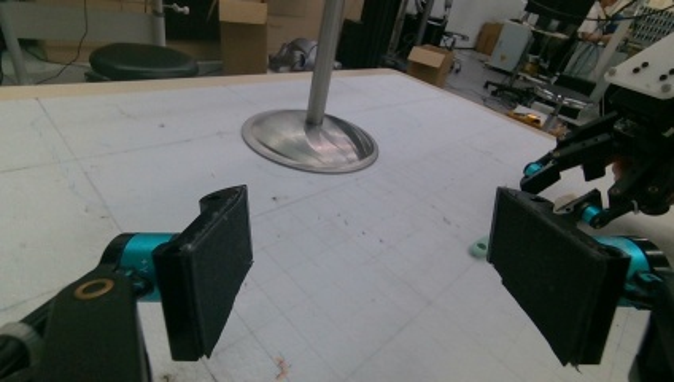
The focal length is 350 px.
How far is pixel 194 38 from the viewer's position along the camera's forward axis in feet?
8.032

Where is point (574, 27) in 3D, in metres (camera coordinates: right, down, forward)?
(2.217, -1.522, 3.194)

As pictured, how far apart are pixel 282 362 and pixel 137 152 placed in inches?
8.88

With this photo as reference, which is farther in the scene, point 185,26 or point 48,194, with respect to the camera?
point 185,26

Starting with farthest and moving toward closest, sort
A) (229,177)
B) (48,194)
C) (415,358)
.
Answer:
(229,177) → (48,194) → (415,358)

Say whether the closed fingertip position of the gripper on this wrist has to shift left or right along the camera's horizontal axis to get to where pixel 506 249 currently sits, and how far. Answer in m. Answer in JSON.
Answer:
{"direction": "right", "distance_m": 0.036}

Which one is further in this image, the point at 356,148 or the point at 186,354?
the point at 356,148

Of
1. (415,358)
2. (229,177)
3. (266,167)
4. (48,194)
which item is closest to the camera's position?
(415,358)

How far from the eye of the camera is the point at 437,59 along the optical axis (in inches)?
110.68

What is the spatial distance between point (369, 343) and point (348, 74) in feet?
1.818

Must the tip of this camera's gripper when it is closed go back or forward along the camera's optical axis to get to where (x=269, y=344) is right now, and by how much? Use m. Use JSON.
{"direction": "forward", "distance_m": 0.061}

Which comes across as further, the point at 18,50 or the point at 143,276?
the point at 18,50

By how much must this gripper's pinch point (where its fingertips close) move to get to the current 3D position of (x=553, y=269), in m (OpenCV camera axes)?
(0.038, 0.010, -0.039)

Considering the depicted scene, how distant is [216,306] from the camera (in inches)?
2.94

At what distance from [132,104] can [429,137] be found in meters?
0.354

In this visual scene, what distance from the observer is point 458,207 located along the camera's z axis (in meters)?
0.322

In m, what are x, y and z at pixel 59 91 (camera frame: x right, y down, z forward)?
(-0.291, -0.104, 0.359)

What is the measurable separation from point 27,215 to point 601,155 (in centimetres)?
44.4

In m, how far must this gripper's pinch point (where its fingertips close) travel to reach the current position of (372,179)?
0.223

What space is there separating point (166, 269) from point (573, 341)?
0.267ft

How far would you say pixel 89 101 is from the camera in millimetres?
355

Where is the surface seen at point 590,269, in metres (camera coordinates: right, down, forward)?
(0.048, 0.015, 0.065)

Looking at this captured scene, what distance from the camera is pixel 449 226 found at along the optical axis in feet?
0.959

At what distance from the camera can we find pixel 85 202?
233 mm

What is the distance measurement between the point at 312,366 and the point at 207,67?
269.3cm

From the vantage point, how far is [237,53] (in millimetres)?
2200

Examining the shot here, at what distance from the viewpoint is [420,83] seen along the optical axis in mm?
696
